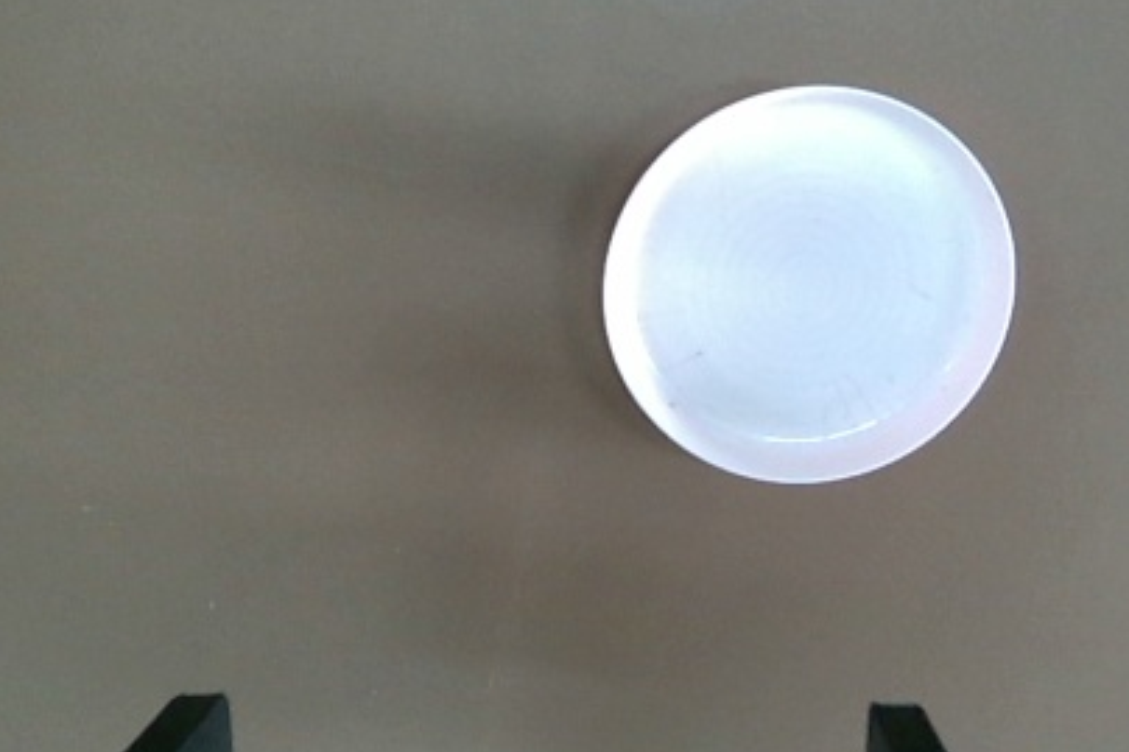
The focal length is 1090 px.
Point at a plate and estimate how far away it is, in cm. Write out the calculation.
Pixel: (811, 252)
Opposite edges: (605, 285), (1013, 285)
Size in pixels = 1013 - 605 = 408 px
Real size ~ 18.4 cm
Depth = focal length * real size / size in pixels = 1090 * 18.4 / 408 = 49.2 cm
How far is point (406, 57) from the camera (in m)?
0.466
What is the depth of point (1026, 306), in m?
0.505
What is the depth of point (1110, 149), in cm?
48.2
